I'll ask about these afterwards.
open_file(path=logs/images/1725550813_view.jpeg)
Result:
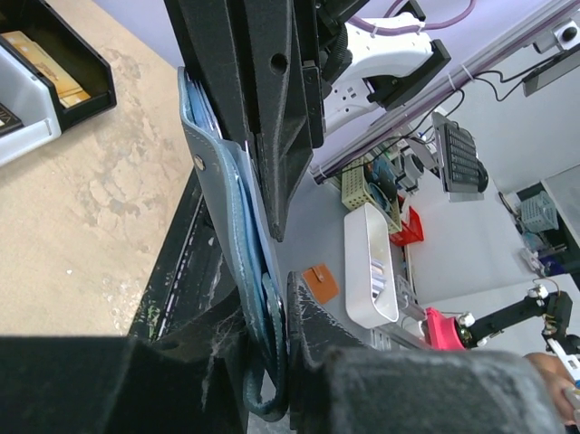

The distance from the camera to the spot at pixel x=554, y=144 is 103.4 in.
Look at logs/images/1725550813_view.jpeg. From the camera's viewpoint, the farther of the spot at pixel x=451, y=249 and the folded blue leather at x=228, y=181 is the spot at pixel x=451, y=249.
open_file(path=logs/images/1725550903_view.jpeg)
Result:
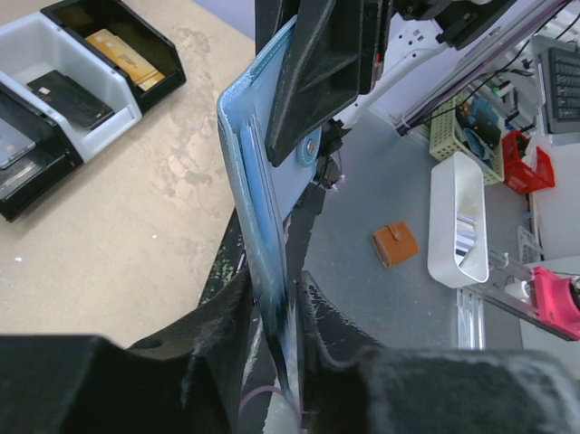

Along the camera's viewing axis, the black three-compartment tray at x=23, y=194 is 16.9 in out.
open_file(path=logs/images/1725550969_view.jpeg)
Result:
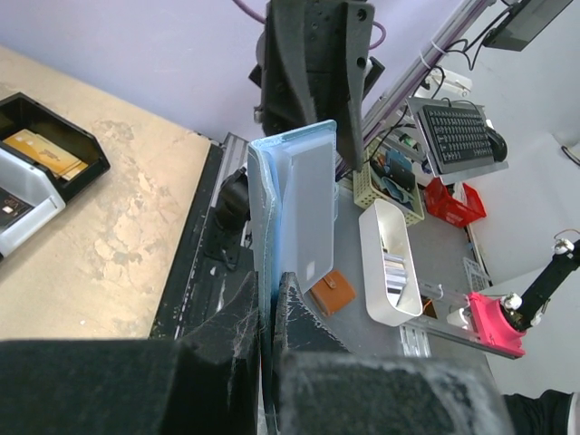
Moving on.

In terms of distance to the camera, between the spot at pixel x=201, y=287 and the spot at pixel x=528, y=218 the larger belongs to the spot at pixel x=528, y=218.
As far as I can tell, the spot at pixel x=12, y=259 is 20.6 in from the camera.
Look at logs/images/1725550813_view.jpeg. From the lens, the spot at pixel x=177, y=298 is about 20.8 in away.
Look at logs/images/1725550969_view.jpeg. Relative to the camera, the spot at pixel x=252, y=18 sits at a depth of 28.7 in.
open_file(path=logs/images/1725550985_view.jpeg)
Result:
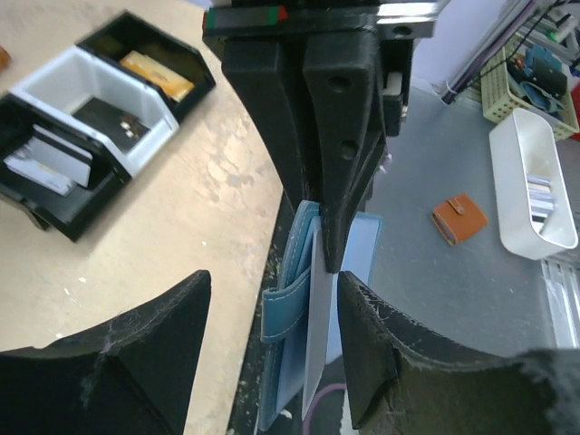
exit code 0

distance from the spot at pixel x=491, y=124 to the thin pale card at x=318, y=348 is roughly 35.1 in
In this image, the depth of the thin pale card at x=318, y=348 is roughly 7.2 in.
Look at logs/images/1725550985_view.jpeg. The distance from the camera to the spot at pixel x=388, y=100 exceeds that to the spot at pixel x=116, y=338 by 3.1 in.
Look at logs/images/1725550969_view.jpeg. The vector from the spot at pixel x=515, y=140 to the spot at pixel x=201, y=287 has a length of 123.6 in.
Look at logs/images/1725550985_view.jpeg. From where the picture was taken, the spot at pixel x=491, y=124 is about 34.3 in away.
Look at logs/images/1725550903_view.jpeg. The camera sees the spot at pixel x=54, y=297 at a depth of 17.2 in.
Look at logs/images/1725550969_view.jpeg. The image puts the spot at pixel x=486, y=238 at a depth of 124.2 in.
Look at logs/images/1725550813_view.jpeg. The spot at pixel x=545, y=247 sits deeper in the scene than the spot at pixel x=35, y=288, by 89.4 in.
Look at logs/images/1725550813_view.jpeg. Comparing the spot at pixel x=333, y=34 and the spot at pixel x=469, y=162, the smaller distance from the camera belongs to the spot at pixel x=333, y=34.
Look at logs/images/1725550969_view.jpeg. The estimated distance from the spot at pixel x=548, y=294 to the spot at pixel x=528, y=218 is 91.9 in.
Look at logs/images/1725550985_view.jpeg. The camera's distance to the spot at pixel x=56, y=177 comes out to 19.6 in.
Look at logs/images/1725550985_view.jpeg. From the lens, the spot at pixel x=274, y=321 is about 5.9 in away.
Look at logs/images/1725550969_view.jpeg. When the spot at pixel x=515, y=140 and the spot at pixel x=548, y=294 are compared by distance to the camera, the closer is the spot at pixel x=548, y=294.
